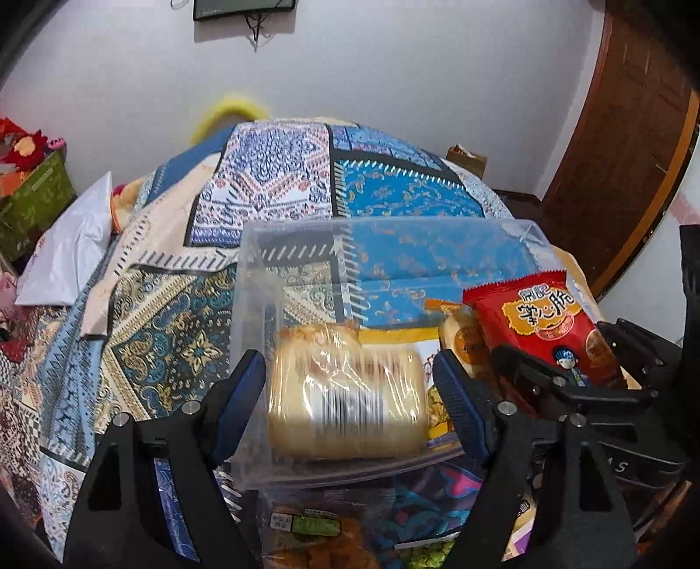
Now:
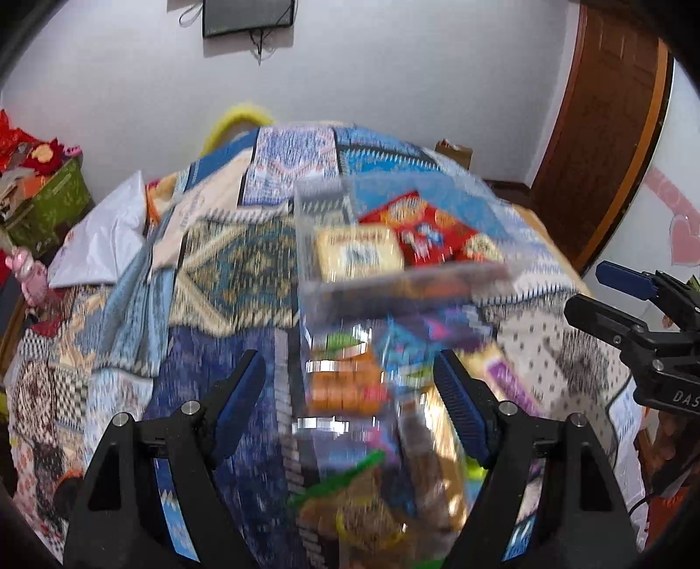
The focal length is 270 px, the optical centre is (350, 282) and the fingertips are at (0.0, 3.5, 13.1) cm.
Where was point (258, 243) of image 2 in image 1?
[205, 311]
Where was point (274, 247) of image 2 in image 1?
[225, 320]
